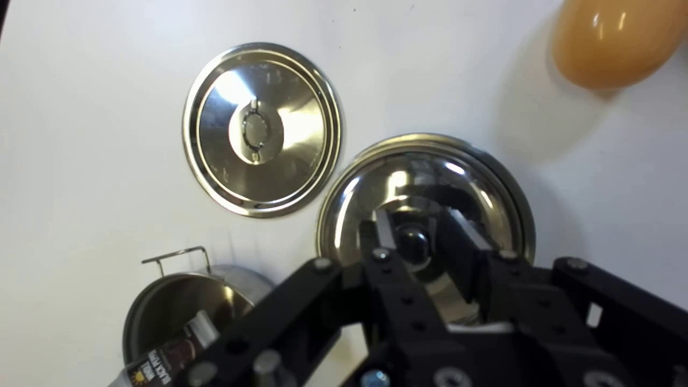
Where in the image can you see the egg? [615, 43]
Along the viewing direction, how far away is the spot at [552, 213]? 193 mm
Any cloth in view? no
